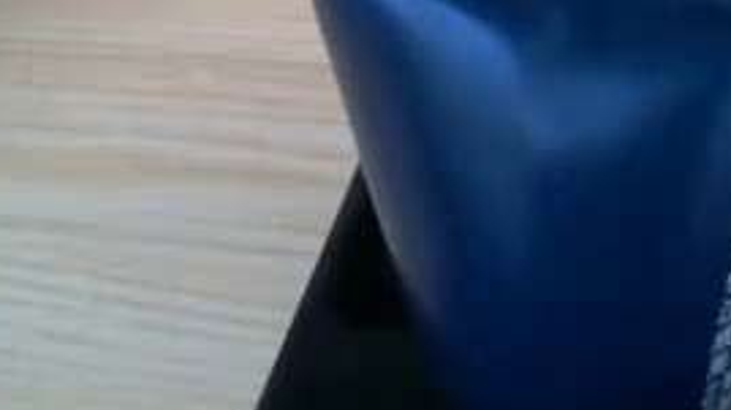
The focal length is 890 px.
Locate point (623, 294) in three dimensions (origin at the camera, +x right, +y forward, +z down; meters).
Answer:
(0.018, 0.060, 0.006)

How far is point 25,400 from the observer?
0.195m

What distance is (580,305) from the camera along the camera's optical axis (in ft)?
0.200

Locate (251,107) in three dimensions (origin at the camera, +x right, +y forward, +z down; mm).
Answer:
(-30, 254, -28)

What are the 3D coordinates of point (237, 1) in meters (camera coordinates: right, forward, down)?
(-0.041, 0.297, -0.067)

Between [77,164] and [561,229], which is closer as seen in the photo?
[561,229]

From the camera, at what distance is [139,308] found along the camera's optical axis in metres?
0.208

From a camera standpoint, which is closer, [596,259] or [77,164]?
[596,259]

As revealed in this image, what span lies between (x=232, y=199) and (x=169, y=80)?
5.9 centimetres

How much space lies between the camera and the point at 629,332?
62 millimetres

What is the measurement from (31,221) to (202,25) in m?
0.087

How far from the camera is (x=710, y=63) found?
0.050m

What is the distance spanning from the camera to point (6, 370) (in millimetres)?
201

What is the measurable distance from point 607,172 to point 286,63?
0.724ft

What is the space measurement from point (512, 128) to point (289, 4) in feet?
0.814

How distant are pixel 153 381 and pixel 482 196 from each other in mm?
149

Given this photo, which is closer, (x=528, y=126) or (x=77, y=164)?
(x=528, y=126)

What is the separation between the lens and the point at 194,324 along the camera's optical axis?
0.202m

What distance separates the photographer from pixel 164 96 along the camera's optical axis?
10.38 inches

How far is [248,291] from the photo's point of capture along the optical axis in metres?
0.207
